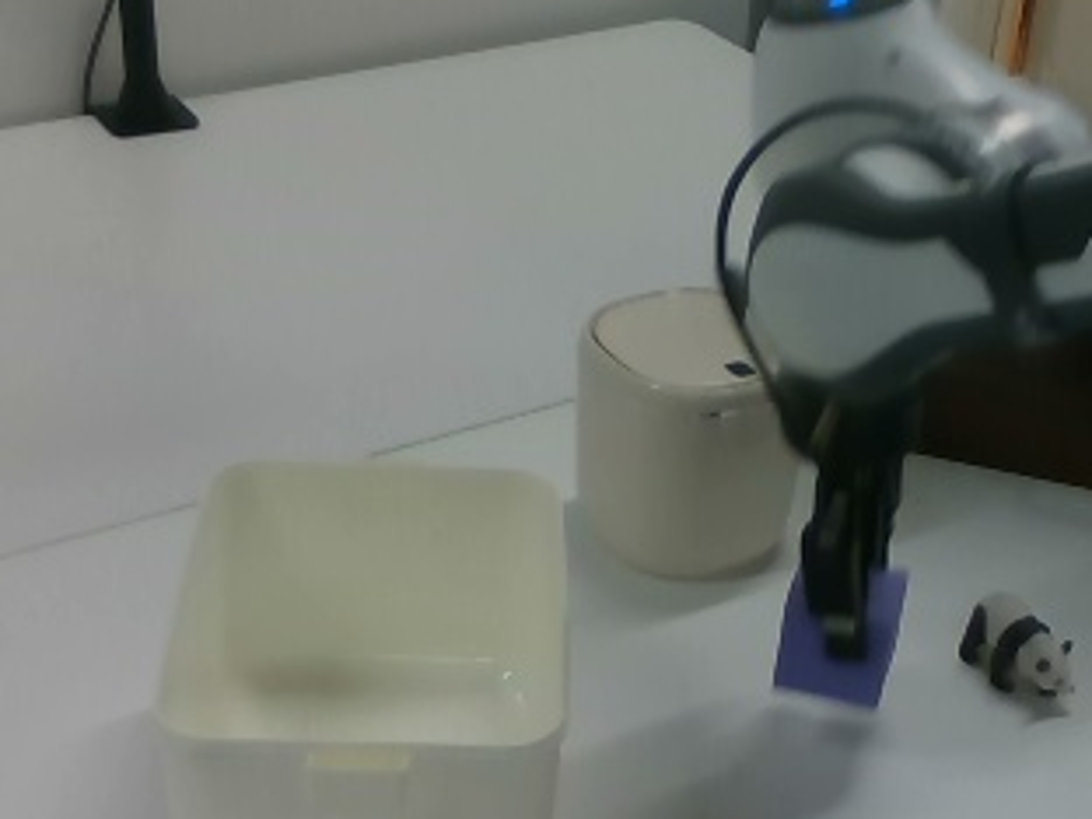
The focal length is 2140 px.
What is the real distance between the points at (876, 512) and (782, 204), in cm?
25.1
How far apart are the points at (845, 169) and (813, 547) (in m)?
0.239
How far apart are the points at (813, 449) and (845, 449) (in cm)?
1.7
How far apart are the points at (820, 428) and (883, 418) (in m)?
0.031
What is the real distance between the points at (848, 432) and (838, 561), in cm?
6.4
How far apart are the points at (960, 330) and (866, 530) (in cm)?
26.9
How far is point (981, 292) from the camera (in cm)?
82.2
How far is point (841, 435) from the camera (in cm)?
104.9
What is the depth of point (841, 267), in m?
0.854
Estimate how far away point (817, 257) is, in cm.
85.9
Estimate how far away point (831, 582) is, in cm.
106.8
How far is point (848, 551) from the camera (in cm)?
105.2
